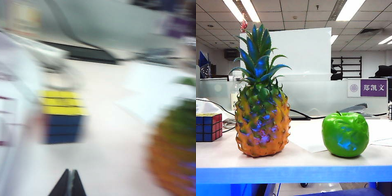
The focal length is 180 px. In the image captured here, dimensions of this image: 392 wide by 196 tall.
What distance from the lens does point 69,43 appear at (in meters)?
0.664

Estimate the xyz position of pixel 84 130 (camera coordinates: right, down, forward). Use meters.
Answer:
(-0.023, 0.057, 0.318)

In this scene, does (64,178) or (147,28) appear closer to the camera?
(64,178)

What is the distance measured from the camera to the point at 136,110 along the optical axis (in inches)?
16.27

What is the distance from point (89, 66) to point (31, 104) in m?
0.271

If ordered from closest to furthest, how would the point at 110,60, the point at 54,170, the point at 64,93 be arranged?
the point at 54,170 → the point at 64,93 → the point at 110,60

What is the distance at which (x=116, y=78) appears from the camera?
524 millimetres

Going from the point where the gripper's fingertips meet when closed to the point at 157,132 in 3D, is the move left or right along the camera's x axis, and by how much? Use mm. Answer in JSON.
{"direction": "right", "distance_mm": 93}

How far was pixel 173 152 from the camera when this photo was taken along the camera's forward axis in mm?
228

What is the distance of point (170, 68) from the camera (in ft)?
2.368

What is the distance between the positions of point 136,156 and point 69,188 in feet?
0.783

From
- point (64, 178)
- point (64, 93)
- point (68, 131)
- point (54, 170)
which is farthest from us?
point (64, 93)

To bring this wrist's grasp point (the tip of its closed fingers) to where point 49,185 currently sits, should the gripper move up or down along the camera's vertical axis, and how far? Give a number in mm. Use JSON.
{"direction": "down", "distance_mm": 68}

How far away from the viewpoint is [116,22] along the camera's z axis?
27.18 inches

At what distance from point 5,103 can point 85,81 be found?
0.720ft

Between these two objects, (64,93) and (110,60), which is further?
(110,60)

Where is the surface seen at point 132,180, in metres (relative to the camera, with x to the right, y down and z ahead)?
(0.049, 0.115, 0.263)

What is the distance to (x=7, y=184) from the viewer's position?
20.2 centimetres

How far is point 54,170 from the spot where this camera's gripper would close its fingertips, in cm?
16.2

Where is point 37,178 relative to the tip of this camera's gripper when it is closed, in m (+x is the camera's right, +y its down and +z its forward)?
(-0.060, 0.061, 0.130)

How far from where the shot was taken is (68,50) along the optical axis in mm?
581

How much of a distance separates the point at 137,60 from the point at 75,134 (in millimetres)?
504

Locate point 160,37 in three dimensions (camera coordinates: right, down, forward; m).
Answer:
(0.257, -0.250, 0.781)

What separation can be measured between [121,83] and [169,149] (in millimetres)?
293

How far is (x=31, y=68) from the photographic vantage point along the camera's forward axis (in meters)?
0.372

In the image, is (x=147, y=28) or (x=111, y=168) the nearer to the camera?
(x=111, y=168)

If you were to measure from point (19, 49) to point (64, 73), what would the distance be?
0.120 metres
